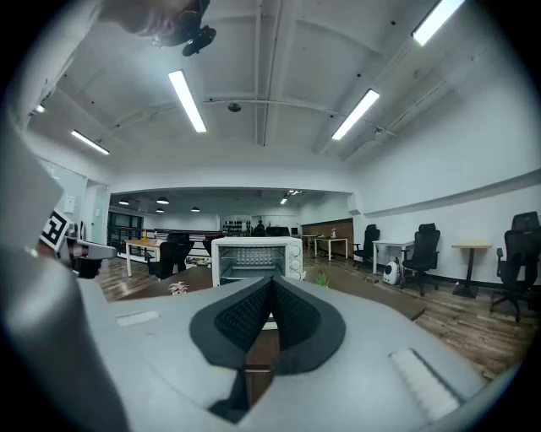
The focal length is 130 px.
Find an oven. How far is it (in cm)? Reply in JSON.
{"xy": [254, 257], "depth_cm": 78.2}
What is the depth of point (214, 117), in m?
2.300
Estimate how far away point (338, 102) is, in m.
1.800
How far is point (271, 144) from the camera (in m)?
3.227
